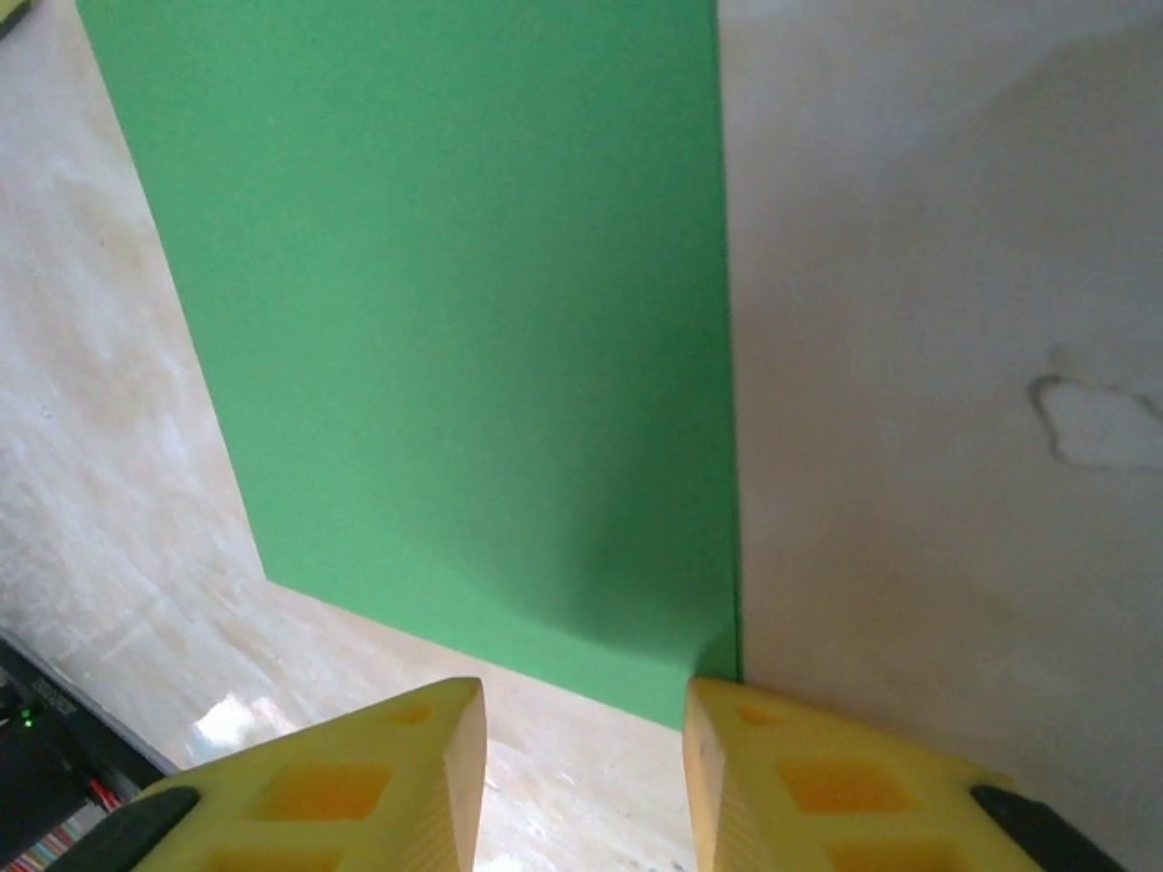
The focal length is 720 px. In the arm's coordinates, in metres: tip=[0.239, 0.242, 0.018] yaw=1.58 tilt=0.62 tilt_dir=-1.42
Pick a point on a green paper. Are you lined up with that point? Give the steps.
Green paper: at (438, 217)
Where the gripper would land if lowered straight down: (622, 670)
Offset right in the picture ≈ -0.025 m
Offset up in the picture ≈ 0.059 m
Picture right, in the arm's axes = (cos(yaw), sin(yaw)) = (cos(1.58), sin(1.58)) = (-0.009, 1.000)
Picture up, in the arm's axes = (-sin(yaw), cos(yaw)) = (-1.000, -0.009)
Move = offset right · picture right + offset up · picture up = -0.025 · (-0.009, 1.000) + 0.059 · (-1.000, -0.009) = (-0.059, -0.026) m
Goal = tip + move = (0.239, 0.242) + (-0.059, -0.026) = (0.180, 0.216) m
Distance to move = √((-0.059)² + (-0.026)²) = 0.064 m
Lined up (within 0.02 m)? 0.064 ≥ 0.02, so no
